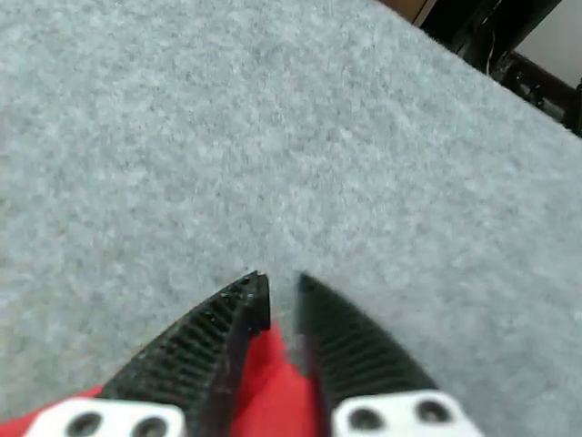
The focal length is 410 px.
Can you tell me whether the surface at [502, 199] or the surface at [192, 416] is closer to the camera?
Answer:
The surface at [192, 416]
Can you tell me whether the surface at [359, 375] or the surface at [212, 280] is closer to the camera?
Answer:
The surface at [359, 375]
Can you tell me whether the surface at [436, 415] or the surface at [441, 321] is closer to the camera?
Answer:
The surface at [436, 415]
